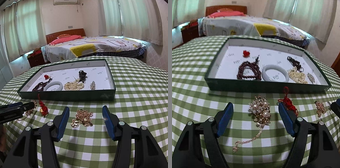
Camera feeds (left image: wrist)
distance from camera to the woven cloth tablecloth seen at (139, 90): 7.6 in
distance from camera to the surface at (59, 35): 84.3 in
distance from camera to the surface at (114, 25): 52.2 in
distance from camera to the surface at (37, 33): 67.4 in
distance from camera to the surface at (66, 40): 73.6 in
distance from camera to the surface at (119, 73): 11.2 in
